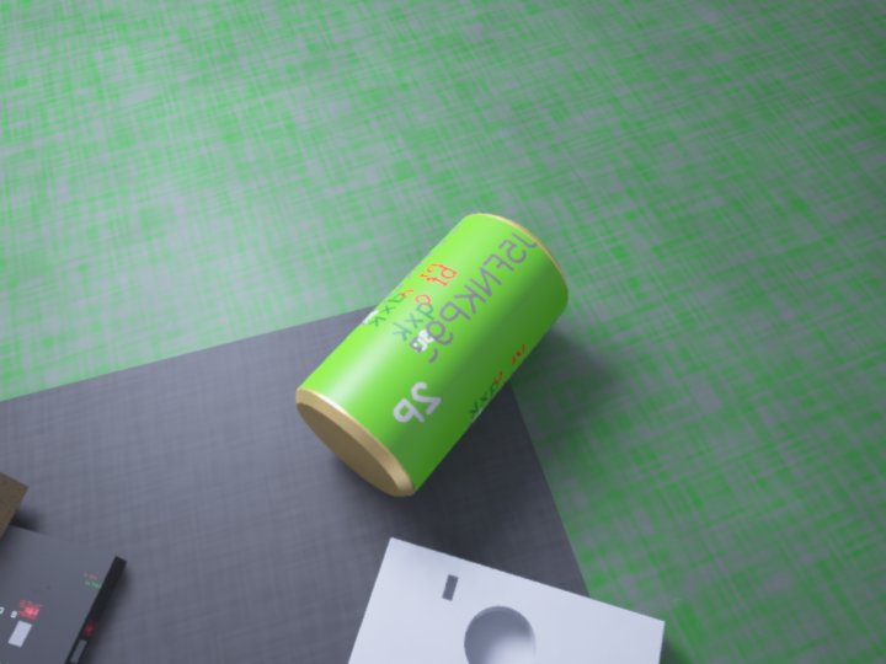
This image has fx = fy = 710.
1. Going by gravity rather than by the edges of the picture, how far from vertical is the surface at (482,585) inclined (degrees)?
90
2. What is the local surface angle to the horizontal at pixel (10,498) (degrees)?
81
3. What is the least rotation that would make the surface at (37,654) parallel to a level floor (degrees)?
0
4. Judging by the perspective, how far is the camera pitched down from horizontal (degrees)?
60
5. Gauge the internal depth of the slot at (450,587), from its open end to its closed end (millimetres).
6
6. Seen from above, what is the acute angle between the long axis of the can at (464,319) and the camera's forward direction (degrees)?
41
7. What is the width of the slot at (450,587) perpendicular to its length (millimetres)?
4
